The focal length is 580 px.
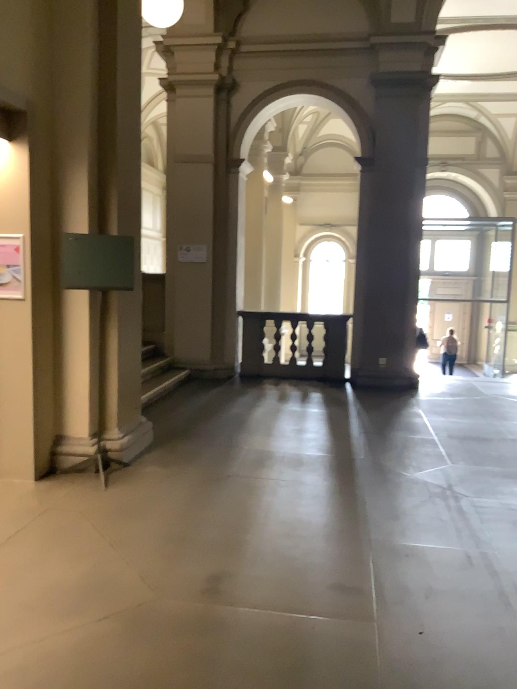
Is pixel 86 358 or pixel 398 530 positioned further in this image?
pixel 86 358

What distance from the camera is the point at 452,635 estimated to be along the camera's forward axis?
99.4 inches

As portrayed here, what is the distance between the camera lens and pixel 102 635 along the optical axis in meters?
2.45

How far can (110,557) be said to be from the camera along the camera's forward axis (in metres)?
3.10

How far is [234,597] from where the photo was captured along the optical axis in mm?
2758

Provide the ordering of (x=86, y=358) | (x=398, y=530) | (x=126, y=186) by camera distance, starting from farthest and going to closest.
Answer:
(x=126, y=186) > (x=86, y=358) > (x=398, y=530)

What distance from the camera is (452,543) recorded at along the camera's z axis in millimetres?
3373

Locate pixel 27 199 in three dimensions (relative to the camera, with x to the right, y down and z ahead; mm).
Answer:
(-1658, -992, 4152)

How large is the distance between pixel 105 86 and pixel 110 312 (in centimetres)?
171

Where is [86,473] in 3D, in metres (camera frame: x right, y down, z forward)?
(-1.29, 1.03, 4.36)

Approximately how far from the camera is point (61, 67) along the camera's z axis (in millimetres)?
4188

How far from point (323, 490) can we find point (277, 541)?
88cm

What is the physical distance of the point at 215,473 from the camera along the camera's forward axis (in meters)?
4.43

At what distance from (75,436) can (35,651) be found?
93.2 inches

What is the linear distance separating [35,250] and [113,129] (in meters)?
1.15

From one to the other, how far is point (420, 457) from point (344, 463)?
681mm

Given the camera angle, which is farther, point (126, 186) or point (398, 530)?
point (126, 186)

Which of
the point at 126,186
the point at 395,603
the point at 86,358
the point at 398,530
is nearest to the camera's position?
the point at 395,603

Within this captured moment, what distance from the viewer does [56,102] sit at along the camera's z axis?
4211mm

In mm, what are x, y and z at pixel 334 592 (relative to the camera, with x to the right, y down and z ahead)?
(375, 1250, 2826)

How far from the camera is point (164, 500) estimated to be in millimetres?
3895

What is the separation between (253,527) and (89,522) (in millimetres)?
1003
